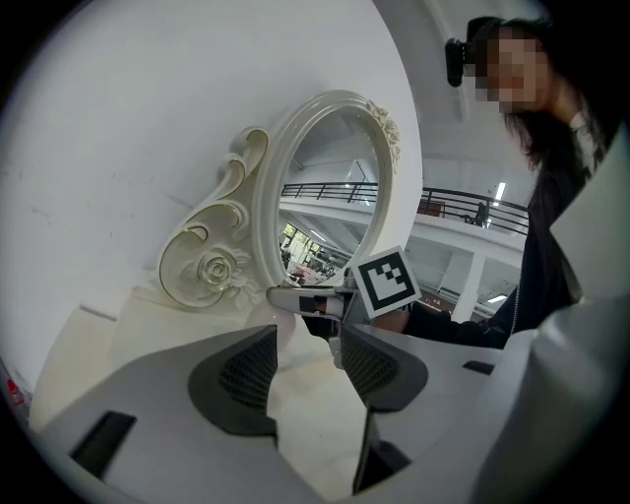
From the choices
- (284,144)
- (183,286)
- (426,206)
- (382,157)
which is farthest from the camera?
(426,206)

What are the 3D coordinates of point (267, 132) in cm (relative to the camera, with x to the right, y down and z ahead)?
(-7.3, -18.8, 19.2)

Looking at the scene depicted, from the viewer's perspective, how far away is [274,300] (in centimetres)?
19.3

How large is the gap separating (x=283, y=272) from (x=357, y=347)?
0.242 metres

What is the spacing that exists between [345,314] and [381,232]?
486 mm

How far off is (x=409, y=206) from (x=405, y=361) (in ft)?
3.509

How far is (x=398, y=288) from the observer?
14.2cm

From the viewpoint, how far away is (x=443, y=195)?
2.692 meters

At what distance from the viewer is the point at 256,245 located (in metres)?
0.247

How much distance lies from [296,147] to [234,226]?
177 millimetres

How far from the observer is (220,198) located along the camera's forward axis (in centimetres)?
19.2

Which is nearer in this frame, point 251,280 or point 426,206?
point 251,280

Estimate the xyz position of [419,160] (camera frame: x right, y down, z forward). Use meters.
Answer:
(0.820, -0.698, 0.898)

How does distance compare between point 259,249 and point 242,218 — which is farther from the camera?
point 259,249

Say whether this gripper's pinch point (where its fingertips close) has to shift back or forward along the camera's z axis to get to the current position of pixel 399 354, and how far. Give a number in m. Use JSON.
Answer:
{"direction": "back", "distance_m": 0.058}

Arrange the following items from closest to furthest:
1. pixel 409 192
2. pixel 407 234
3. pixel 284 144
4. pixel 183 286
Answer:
pixel 183 286 → pixel 284 144 → pixel 409 192 → pixel 407 234

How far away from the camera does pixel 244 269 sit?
253 millimetres

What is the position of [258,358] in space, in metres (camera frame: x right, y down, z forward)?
(-0.032, 0.062, 0.071)

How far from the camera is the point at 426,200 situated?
9.173 feet

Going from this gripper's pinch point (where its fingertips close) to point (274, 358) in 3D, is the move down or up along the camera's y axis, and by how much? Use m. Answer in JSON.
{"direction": "down", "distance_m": 0.022}

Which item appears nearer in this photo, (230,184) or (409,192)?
(230,184)

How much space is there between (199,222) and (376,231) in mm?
574

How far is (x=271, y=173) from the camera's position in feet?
0.728

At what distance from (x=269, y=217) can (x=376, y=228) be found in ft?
1.541

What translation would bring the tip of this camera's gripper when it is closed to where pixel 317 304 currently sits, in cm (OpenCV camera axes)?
(-0.4, 1.1, 6.1)

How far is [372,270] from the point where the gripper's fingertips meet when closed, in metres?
0.077

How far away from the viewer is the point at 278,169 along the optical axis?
8.94 inches
